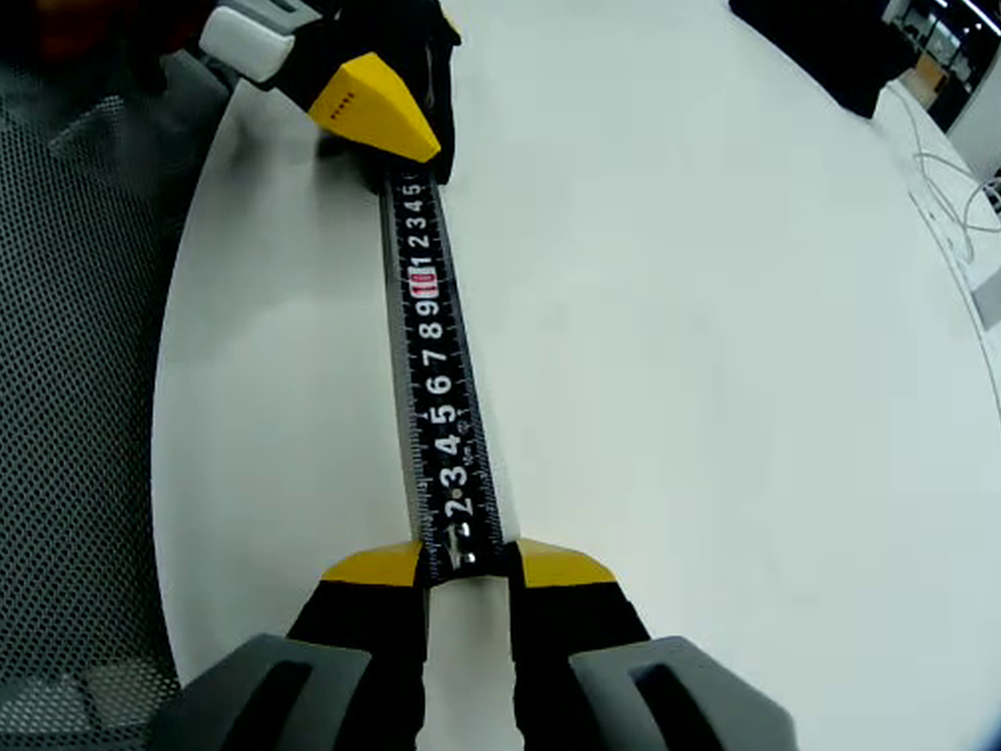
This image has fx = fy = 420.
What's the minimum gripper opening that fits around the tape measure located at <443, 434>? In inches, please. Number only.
1.0
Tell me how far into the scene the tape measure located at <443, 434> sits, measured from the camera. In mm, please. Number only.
128
